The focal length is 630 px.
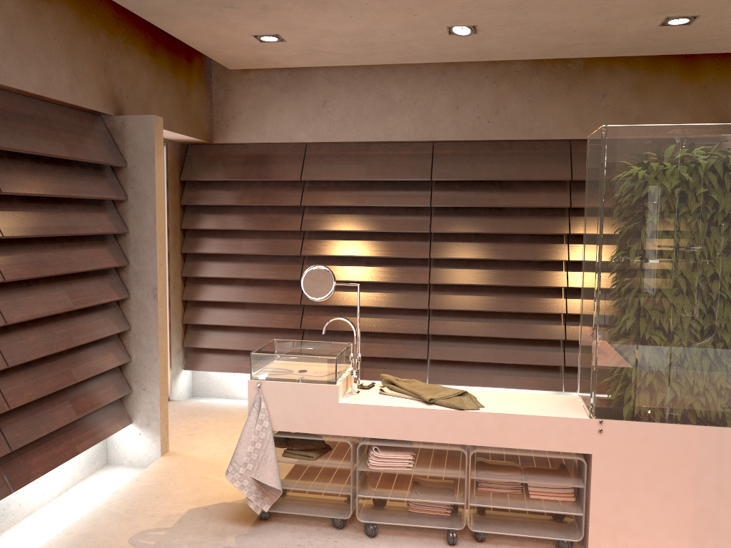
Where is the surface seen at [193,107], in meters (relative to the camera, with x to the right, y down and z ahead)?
(-1.26, -1.21, 4.61)

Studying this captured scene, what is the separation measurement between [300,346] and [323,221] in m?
1.78

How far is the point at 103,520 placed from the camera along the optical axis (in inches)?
117

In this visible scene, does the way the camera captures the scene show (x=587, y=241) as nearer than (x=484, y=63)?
Yes

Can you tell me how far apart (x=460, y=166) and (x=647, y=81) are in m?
1.38

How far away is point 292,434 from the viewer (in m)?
2.91

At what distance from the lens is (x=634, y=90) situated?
14.3 ft

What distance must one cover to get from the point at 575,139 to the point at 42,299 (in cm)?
354

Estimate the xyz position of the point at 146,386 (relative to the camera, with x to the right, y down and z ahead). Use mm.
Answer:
(-1292, 664, 3740)

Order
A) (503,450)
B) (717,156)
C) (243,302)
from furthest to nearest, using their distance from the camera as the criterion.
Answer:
(243,302) > (503,450) > (717,156)

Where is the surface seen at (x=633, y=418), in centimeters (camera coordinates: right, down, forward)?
(110, 59, 260)

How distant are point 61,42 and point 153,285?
1.36 meters

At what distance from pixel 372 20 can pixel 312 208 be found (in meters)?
1.74

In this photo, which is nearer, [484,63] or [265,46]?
[265,46]

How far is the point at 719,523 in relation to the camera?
8.45ft

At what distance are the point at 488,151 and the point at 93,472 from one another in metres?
3.36

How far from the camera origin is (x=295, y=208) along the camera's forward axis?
16.1ft

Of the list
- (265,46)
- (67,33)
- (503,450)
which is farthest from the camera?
(265,46)

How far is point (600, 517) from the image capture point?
2.66 metres

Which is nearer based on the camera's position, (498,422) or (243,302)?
(498,422)

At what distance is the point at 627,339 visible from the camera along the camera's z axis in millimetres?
2578

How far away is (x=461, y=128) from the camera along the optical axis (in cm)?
461

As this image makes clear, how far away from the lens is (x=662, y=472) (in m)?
2.60
